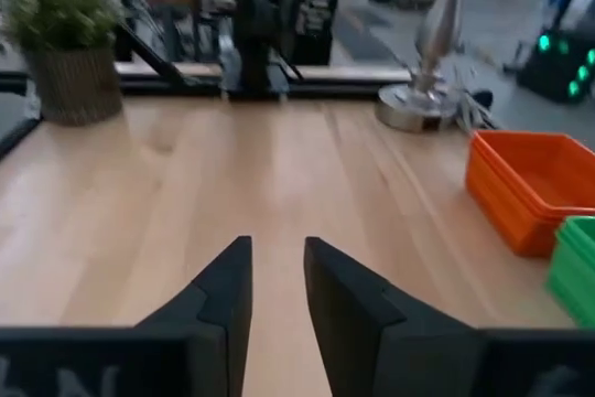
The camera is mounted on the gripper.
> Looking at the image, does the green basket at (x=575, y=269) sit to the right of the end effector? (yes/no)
Yes
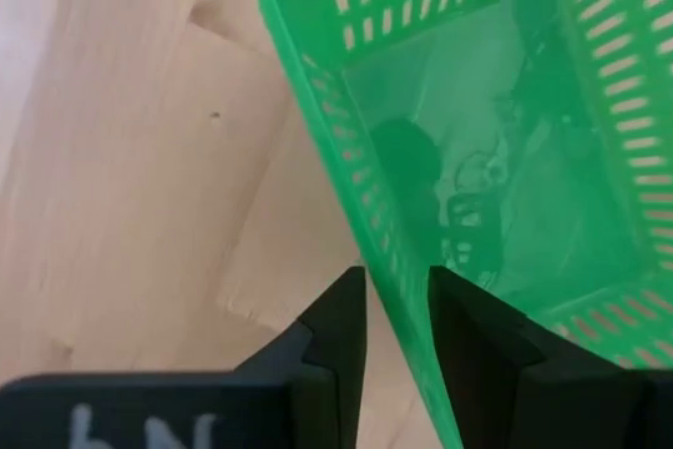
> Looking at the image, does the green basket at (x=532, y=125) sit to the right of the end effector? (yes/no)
Yes
